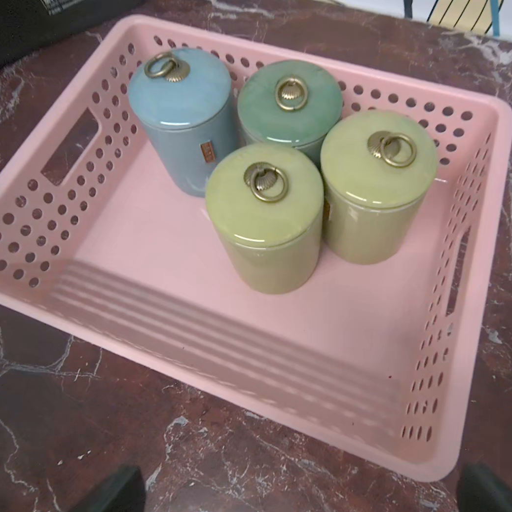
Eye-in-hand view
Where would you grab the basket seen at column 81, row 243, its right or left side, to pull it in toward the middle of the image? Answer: right
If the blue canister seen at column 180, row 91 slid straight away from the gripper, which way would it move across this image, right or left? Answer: left
